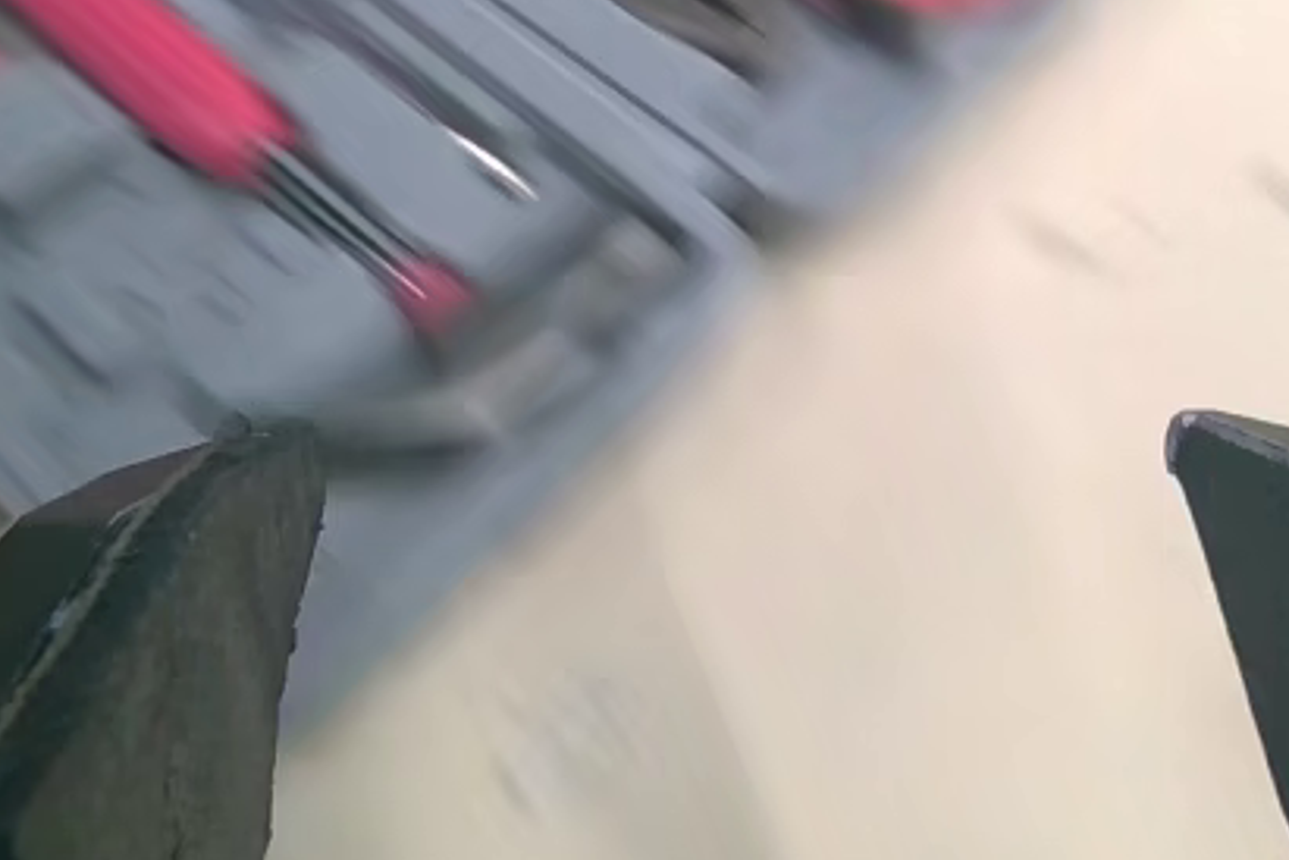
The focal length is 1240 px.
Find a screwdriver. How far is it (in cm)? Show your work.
Position in the image: (180, 89)
Opposite edges: (160, 146), (232, 63)
Size in pixels = sqrt((232 - 160)**2 + (146 - 63)**2) = 110 px
Real size ~ 2.0 cm
Distance = focal length * real size / size in pixels = 1240 * 2.0 / 110 = 22.5 cm
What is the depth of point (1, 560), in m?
0.067
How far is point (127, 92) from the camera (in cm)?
22.3
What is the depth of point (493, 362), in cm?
19.4
